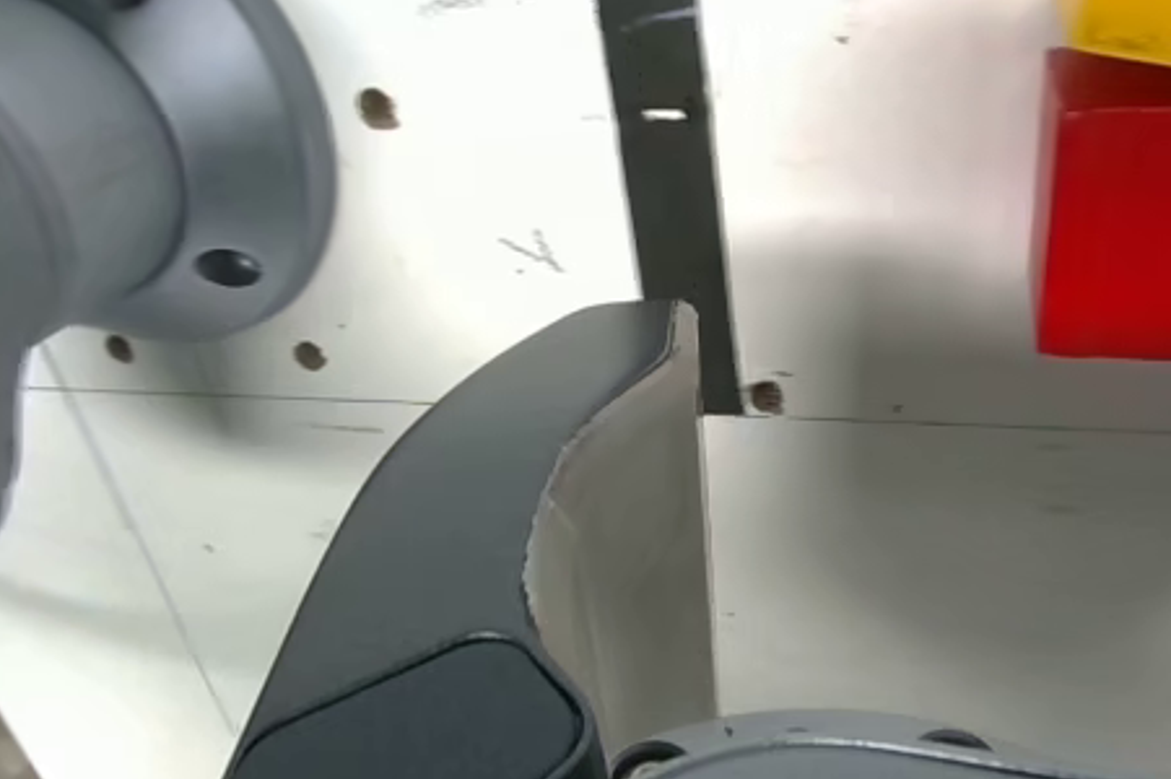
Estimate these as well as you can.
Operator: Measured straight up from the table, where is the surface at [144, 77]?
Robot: Its height is 22 mm.
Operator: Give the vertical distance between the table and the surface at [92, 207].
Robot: It's 46 mm up.
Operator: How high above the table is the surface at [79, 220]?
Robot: It's 50 mm up.
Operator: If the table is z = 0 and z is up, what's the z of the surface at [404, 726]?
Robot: It's 151 mm up.
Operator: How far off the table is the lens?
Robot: The camera is at 192 mm.
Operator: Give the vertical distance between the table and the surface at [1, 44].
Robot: Its height is 41 mm.
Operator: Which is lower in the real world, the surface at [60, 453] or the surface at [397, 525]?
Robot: It's the surface at [60, 453].
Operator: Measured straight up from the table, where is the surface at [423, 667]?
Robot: It's 146 mm up.
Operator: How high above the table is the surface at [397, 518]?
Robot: It's 132 mm up.
